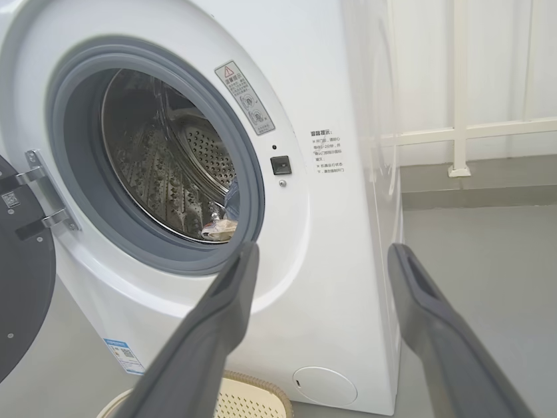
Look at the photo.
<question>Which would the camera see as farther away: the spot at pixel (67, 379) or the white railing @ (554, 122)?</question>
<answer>The white railing @ (554, 122)</answer>
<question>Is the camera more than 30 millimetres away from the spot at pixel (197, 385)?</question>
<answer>Yes</answer>
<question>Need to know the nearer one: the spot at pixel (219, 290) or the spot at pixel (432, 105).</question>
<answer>The spot at pixel (219, 290)</answer>
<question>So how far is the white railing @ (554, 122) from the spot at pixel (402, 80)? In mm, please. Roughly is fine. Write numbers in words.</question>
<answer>Five hundred seventeen millimetres</answer>
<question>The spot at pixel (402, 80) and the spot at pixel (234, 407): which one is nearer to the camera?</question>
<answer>The spot at pixel (234, 407)</answer>
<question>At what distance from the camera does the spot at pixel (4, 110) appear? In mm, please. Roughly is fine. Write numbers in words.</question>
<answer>Four hundred ninety-two millimetres</answer>
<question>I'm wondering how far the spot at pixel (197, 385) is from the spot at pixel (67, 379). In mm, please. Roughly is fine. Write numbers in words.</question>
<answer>Nine hundred seventy-six millimetres</answer>
